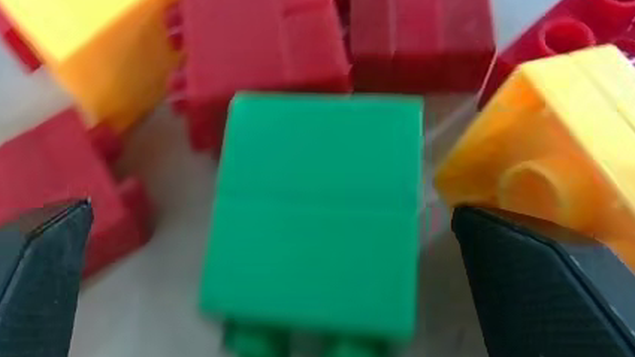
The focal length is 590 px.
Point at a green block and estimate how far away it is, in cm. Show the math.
Pixel: (313, 244)
Endpoints: (306, 342), (317, 96)
Size in the image = √((317 - 306)² + (342 - 96)²) = 246 px
Physical size ≈ 3.9 cm
Distance = focal length × physical size / size in the image = 590 × 3.9 / 246 = 9.4 cm
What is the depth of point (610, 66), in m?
0.089
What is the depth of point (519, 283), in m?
0.081
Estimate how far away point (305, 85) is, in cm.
10.3
